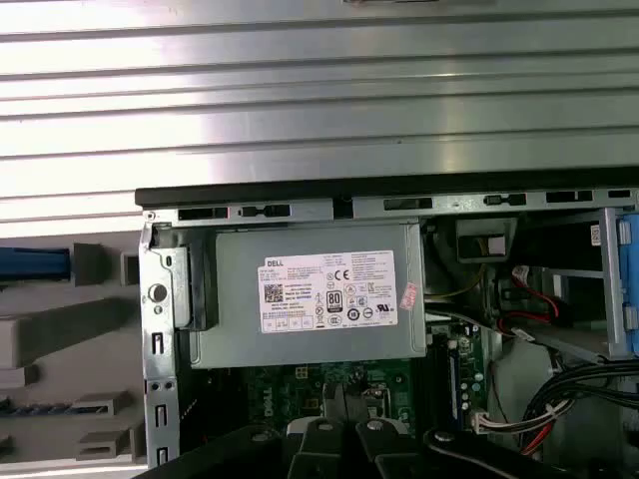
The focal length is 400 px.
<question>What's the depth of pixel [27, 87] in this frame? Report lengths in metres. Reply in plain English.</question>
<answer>Pixel [27, 87] lies at roughly 0.380 metres from the camera.</answer>
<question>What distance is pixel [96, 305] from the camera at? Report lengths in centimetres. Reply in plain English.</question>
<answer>Seen from the camera, pixel [96, 305] lies at a depth of 33.5 centimetres.</answer>
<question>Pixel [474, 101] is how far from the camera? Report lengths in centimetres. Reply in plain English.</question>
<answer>Relative to the camera, pixel [474, 101] sits at a depth of 38.9 centimetres.</answer>
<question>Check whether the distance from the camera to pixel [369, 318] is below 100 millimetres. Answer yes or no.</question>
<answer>No.</answer>
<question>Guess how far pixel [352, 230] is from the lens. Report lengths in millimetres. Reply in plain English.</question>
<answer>Pixel [352, 230] appears at a camera distance of 223 millimetres.</answer>
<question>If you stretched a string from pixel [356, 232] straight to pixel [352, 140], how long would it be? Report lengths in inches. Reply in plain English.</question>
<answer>A string stretched from pixel [356, 232] to pixel [352, 140] would measure 7.4 inches.</answer>
